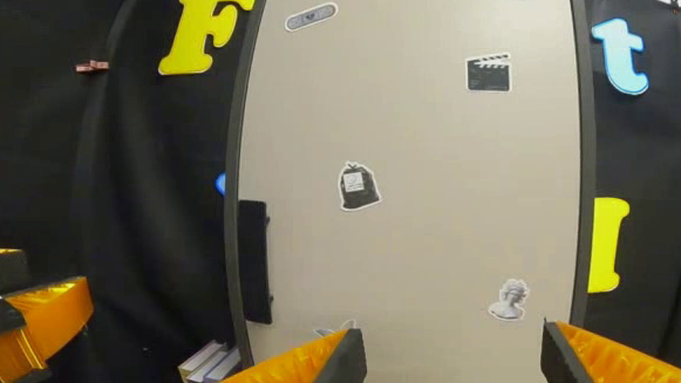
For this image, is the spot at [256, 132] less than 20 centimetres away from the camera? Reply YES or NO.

NO.

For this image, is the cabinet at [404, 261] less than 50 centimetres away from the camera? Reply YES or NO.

YES.

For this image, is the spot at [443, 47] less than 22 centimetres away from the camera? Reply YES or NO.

NO.

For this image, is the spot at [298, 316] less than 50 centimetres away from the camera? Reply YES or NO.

YES.

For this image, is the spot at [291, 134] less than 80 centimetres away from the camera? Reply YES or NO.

YES.

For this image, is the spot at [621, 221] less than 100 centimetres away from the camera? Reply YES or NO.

YES.

